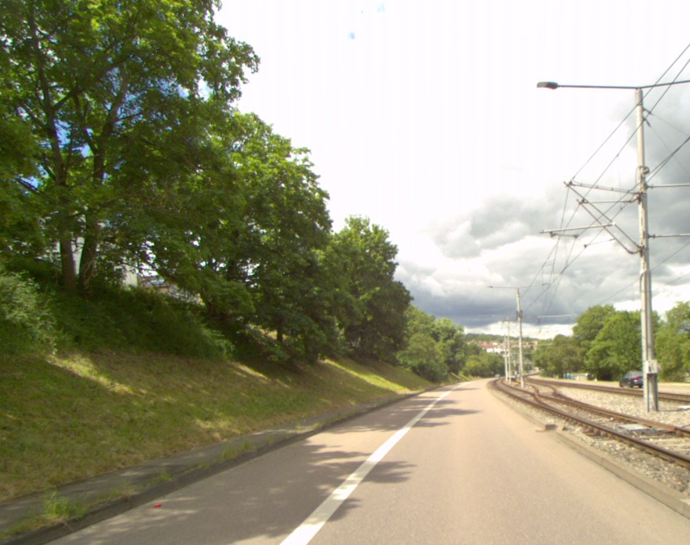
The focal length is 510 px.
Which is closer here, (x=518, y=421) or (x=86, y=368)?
(x=86, y=368)

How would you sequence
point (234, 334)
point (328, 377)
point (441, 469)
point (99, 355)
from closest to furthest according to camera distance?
point (441, 469) < point (99, 355) < point (234, 334) < point (328, 377)

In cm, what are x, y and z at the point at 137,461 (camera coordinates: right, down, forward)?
(-363, 343, 961)

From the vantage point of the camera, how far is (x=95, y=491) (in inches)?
307

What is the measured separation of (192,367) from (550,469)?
1485cm

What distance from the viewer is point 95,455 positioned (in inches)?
369

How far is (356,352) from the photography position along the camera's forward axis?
5227 centimetres

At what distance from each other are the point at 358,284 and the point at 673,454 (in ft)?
153

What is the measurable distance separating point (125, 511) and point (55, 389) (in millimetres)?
6535

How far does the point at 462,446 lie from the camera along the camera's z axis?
36.5 ft

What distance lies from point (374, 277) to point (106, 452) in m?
44.8

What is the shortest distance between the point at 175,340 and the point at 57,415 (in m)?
9.86

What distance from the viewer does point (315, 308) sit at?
27.0 m

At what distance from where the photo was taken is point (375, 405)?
26.2 metres

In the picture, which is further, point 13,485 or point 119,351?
point 119,351

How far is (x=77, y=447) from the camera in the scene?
9.60 meters

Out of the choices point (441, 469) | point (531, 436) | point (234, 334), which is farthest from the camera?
point (234, 334)

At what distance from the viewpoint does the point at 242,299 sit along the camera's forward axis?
20.0 m

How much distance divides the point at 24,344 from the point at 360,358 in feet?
130

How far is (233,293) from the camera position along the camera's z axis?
63.1ft

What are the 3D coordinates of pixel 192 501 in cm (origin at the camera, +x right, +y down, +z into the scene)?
(-211, 323, 730)

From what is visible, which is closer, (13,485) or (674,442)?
(13,485)

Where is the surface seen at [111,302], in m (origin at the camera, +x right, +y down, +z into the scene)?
(-7.43, 1.20, 19.06)
